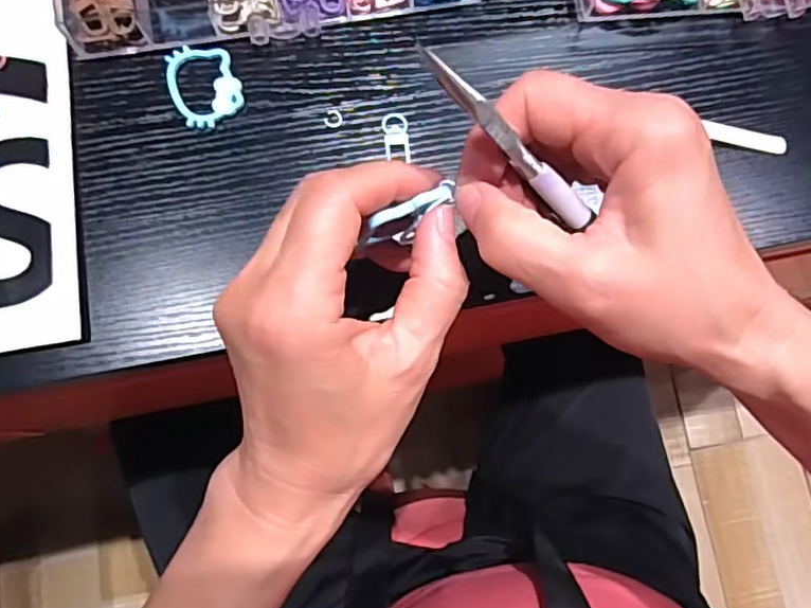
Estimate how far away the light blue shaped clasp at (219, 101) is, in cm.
30.8
